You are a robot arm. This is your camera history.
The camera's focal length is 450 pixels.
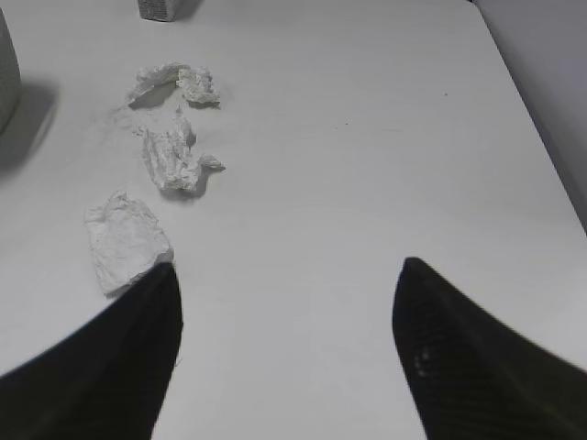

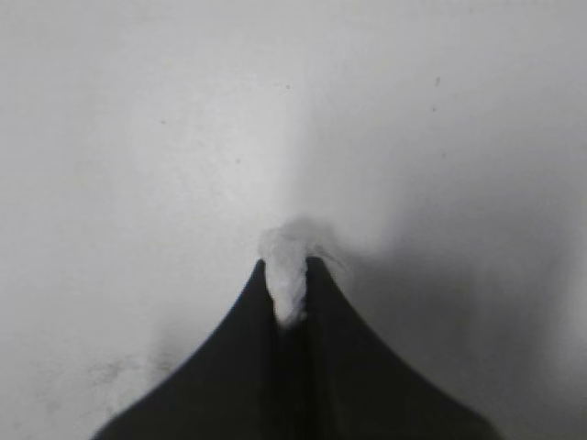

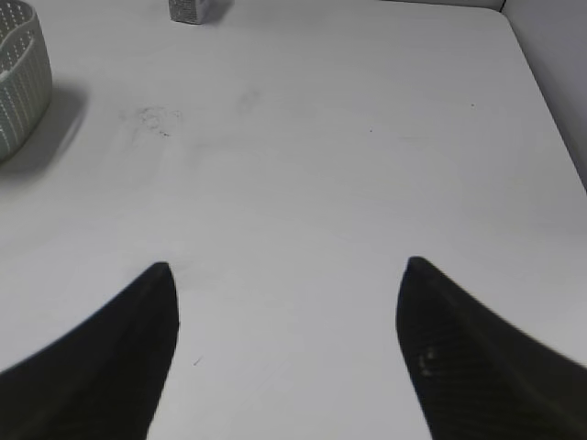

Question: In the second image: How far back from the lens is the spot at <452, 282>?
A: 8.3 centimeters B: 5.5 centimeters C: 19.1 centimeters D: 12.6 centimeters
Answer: D: 12.6 centimeters

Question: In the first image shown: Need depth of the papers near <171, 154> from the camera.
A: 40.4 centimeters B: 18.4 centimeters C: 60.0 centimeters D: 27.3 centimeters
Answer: A: 40.4 centimeters

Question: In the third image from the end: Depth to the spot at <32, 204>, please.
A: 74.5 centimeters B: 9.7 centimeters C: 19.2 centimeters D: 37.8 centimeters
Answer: D: 37.8 centimeters

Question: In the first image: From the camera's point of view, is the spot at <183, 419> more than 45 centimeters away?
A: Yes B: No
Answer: B: No

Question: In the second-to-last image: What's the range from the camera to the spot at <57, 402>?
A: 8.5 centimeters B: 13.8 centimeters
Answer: B: 13.8 centimeters

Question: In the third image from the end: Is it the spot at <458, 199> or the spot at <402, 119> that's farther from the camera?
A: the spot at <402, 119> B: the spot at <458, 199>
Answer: A: the spot at <402, 119>

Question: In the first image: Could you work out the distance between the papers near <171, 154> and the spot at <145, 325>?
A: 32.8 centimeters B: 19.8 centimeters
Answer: A: 32.8 centimeters

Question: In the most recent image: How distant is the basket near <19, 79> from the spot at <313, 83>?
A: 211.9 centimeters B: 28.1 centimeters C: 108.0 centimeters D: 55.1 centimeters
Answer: B: 28.1 centimeters

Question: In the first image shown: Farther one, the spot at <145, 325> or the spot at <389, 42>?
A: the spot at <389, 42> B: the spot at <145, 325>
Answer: A: the spot at <389, 42>

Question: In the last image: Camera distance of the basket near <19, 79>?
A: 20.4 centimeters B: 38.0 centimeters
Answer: B: 38.0 centimeters

